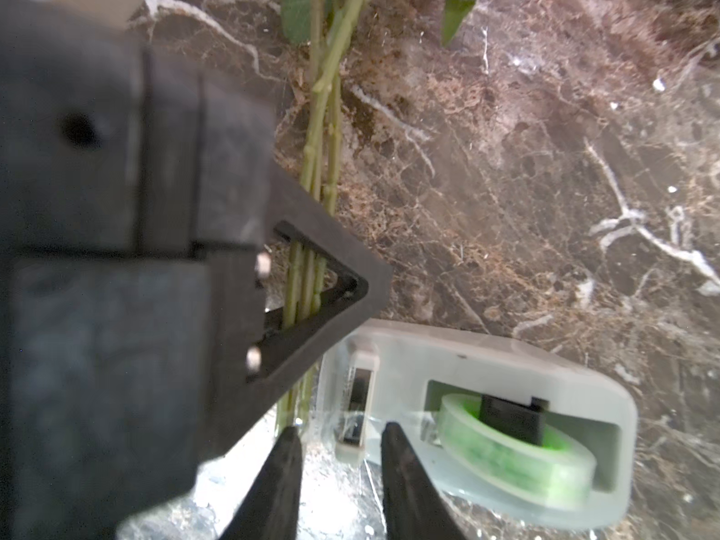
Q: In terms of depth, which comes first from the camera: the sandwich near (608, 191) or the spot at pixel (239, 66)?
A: not visible
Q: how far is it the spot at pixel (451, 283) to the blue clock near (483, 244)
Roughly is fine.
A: no blue clock in view
